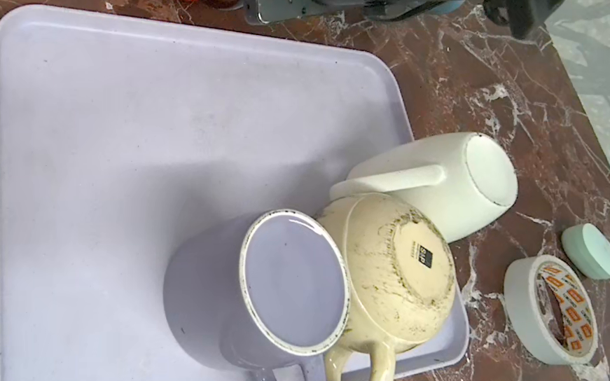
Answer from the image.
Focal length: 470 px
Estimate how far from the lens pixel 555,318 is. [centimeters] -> ~57 centimeters
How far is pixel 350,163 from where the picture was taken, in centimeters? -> ~45 centimeters
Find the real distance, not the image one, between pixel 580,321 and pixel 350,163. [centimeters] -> ~28 centimeters
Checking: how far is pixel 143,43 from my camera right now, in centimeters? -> ~35 centimeters
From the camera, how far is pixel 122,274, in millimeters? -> ~293 millimeters
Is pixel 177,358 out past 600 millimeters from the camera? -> No
